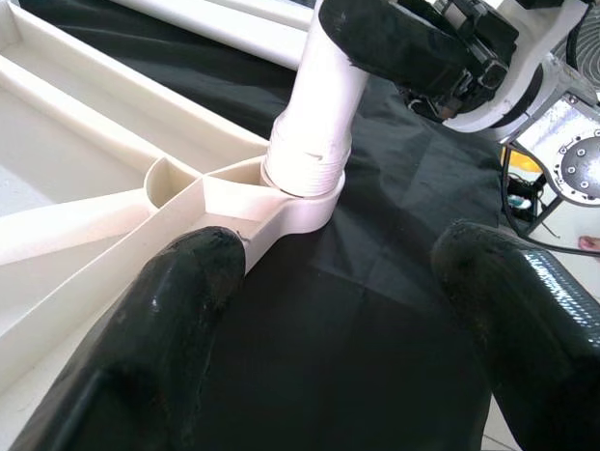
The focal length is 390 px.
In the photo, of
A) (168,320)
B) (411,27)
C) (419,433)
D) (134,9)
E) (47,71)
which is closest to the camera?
(168,320)

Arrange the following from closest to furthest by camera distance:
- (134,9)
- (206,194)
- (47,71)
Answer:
(206,194)
(47,71)
(134,9)

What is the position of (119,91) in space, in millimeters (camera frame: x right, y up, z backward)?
(-142, 105, -309)

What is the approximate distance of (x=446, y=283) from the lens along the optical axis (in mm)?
93

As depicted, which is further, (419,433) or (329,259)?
(329,259)

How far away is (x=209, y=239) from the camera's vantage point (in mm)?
87

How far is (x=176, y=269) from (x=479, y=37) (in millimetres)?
187

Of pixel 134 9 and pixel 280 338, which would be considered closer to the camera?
pixel 280 338

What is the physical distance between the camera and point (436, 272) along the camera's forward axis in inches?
3.88

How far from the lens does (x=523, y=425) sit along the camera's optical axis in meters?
0.067

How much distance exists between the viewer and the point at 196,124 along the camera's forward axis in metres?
0.290

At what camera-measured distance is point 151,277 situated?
6.8 centimetres

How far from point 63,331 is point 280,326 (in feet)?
0.355

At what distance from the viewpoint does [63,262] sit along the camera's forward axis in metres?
0.210

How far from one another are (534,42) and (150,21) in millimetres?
363

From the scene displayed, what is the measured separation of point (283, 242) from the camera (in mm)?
268

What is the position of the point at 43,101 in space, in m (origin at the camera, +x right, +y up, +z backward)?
(-0.187, 0.090, -0.288)

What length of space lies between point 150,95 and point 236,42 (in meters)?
0.123

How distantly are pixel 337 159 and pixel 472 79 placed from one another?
89mm

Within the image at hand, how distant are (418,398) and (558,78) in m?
0.199

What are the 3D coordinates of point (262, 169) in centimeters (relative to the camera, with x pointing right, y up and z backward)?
(-2.5, 3.7, -26.2)

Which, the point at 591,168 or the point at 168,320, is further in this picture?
the point at 591,168

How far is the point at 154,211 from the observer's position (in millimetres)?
231
